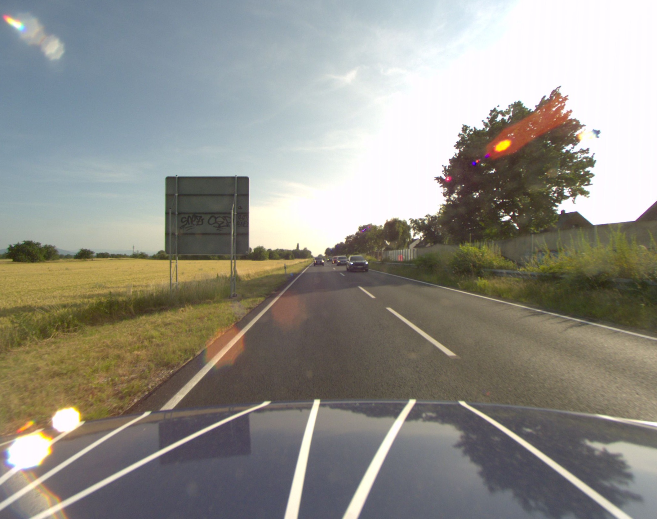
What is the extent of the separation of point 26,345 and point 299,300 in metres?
7.45

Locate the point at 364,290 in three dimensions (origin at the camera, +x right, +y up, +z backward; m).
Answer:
(1.63, -1.45, -13.24)

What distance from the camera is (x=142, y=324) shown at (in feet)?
26.5

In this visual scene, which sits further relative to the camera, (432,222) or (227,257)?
(432,222)

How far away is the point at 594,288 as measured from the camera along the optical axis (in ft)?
28.2

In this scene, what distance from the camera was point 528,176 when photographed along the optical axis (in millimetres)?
30323

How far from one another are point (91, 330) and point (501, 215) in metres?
42.2

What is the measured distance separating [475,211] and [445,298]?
106 ft

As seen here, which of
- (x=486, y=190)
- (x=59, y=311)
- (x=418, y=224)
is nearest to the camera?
(x=59, y=311)

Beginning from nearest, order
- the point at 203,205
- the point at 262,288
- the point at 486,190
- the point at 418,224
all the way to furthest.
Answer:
1. the point at 203,205
2. the point at 262,288
3. the point at 486,190
4. the point at 418,224

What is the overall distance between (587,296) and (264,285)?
13998 mm

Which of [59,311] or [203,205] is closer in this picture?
[59,311]

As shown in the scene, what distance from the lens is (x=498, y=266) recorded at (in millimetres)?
13713

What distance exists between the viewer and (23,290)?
15.5 meters

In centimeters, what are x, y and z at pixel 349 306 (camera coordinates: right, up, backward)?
(68, -156, -949)

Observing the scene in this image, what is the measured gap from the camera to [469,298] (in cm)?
1026

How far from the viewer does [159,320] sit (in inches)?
338

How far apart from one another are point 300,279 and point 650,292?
52.7ft

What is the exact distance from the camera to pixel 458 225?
45941mm

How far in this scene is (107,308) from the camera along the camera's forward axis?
887 centimetres

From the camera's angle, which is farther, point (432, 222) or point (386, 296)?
point (432, 222)

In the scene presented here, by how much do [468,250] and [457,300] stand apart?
6.34m

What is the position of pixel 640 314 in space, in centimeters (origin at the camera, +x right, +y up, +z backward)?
(694, -123, -660)
